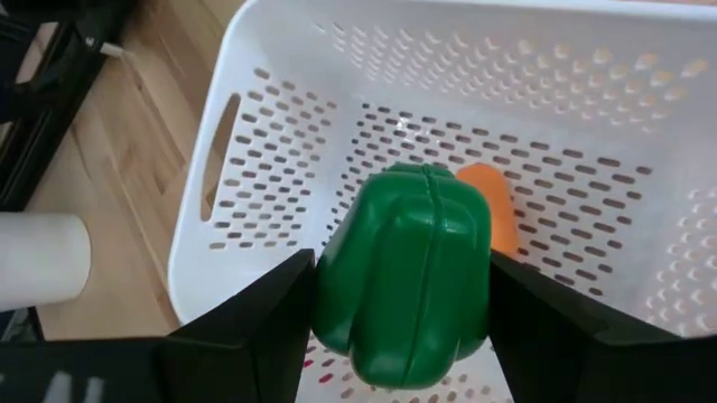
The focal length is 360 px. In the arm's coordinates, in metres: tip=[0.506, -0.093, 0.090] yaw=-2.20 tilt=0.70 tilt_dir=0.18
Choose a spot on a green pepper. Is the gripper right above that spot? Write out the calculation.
Green pepper: pixel (406, 272)
Where the gripper would land: (400, 263)
Gap right in the image ≈ 0.014 m
Gap up in the image ≈ 0.000 m
Image right, in the arm's axes = (cos(yaw), sin(yaw)) = (cos(-2.20), sin(-2.20)) = (-0.589, -0.808)
Image up, in the arm's axes = (-sin(yaw), cos(yaw)) = (0.808, -0.589)
Move = gap right × image right + gap up × image up = 0.014 × (-0.589, -0.808) + 0.000 × (0.808, -0.589) = (-0.008, -0.011) m
New position = tip + move = (0.506, -0.093) + (-0.008, -0.011) = (0.498, -0.104) m
Length of the move = √((-0.008)² + (-0.011)²) = 0.014 m
Lined up (within 0.02 m)? 0.014 < 0.02, so yes
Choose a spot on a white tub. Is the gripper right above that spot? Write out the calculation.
White tub: pixel (627, 102)
Where the gripper would land: (400, 263)
Gap right in the image ≈ 0.064 m
Gap up in the image ≈ 0.055 m
Image right, in the arm's axes = (cos(yaw), sin(yaw)) = (cos(-2.20), sin(-2.20)) = (-0.589, -0.808)
Image up, in the arm's axes = (-sin(yaw), cos(yaw)) = (0.808, -0.589)
Move = gap right × image right + gap up × image up = 0.064 × (-0.589, -0.808) + 0.055 × (0.808, -0.589) = (0.007, -0.084) m
New position = tip + move = (0.506, -0.093) + (0.007, -0.084) = (0.513, -0.177) m
Length of the move = √(0.007² + (-0.084)²) = 0.084 m
Lined up (within 0.02 m)? 0.084 ≥ 0.02, so no
